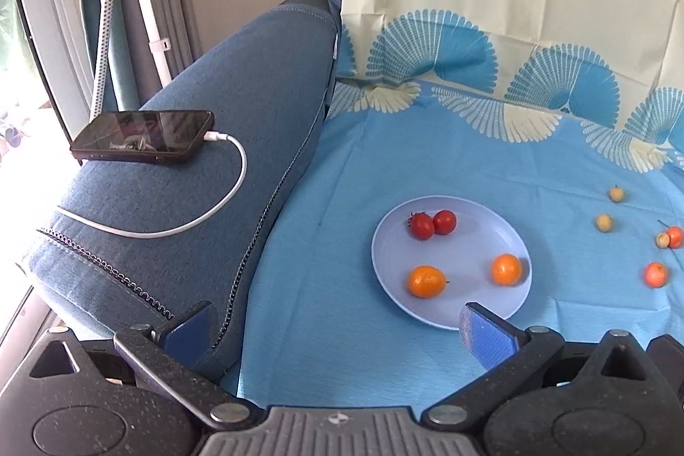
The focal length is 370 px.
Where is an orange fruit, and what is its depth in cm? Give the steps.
Pixel: (425, 282)
Edge pixels: (421, 297), (431, 266)
Apparent size = √((431 − 421)² + (297 − 266)²) = 33 px
True size ≈ 3.5 cm
Depth = focal length × true size / apparent size = 370 × 3.5 / 33 = 39.2 cm
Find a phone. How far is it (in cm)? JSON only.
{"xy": [129, 136], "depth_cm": 32.9}
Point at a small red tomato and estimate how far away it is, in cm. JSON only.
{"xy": [444, 221], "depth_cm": 45.4}
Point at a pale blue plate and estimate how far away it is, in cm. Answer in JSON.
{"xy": [463, 255], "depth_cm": 44.1}
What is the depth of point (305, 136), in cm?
54.8
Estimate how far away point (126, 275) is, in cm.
25.0
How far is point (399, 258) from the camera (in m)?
0.433
